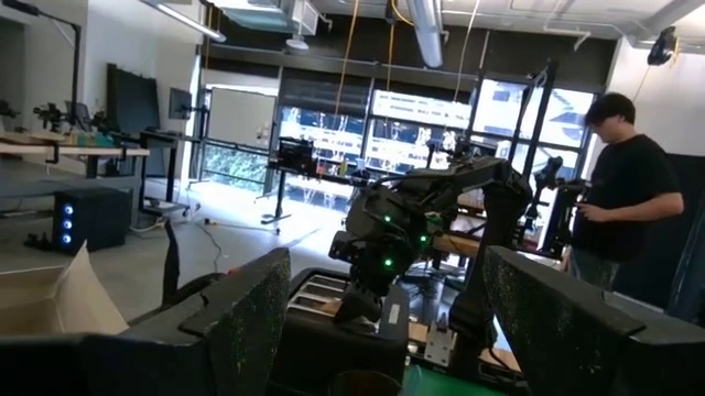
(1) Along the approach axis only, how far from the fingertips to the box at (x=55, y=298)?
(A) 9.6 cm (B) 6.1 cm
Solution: A
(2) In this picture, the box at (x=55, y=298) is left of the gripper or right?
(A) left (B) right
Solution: A
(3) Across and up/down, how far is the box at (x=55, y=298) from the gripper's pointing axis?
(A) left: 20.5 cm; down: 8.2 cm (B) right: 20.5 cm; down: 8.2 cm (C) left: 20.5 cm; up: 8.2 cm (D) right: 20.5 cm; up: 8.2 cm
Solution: A
